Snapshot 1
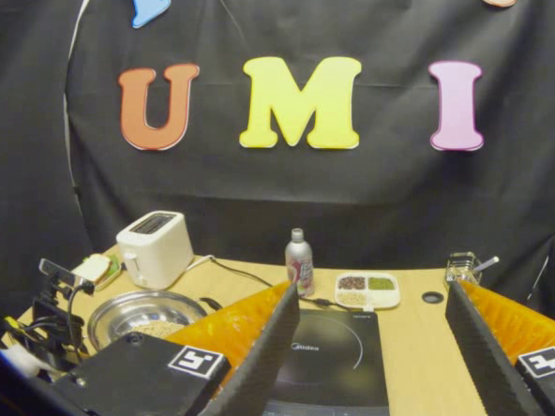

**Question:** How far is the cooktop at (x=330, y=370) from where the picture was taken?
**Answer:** The z-distance from the camera to the cooktop at (x=330, y=370) is 44.0 centimeters.

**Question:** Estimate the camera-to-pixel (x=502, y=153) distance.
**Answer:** Looking through the camera, pixel (x=502, y=153) is about 69.3 centimeters away.

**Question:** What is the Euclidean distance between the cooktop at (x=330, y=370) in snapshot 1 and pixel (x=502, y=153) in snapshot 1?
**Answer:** The direct distance between the cooktop at (x=330, y=370) in snapshot 1 and pixel (x=502, y=153) in snapshot 1 works out to 79.5 centimeters.

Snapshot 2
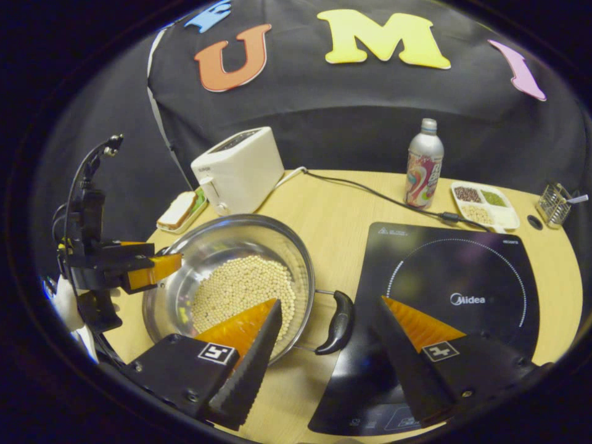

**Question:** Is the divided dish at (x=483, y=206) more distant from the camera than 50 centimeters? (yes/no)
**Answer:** No

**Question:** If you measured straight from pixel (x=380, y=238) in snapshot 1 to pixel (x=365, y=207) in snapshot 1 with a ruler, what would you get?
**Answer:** A string stretched from pixel (x=380, y=238) in snapshot 1 to pixel (x=365, y=207) in snapshot 1 would measure 12.5 centimeters.

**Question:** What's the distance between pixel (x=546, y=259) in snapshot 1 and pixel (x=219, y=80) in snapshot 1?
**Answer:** The distance of pixel (x=546, y=259) in snapshot 1 from pixel (x=219, y=80) in snapshot 1 is about 129.4 centimeters.

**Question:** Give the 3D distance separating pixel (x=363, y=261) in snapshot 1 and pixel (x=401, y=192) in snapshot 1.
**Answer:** Between pixel (x=363, y=261) in snapshot 1 and pixel (x=401, y=192) in snapshot 1, the distance is 28.8 centimeters.

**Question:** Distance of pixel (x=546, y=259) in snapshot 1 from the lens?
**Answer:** Measured from the camera, pixel (x=546, y=259) in snapshot 1 is 72.9 centimeters away.

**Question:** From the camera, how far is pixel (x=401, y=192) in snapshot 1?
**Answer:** The range from the camera to pixel (x=401, y=192) in snapshot 1 is 82.9 centimeters.

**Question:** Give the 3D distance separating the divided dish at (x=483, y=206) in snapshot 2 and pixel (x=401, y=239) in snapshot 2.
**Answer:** The divided dish at (x=483, y=206) in snapshot 2 and pixel (x=401, y=239) in snapshot 2 are 26.1 centimeters apart.

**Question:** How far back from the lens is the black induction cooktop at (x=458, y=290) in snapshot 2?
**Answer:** The black induction cooktop at (x=458, y=290) in snapshot 2 lies at roughly 16.6 centimeters from the camera.

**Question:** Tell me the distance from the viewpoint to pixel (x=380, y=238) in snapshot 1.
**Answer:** Pixel (x=380, y=238) in snapshot 1 lies at roughly 89.8 centimeters from the camera.

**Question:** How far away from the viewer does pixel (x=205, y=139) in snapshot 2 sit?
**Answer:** Along the camera's viewing axis, pixel (x=205, y=139) in snapshot 2 is 69.7 centimeters out.

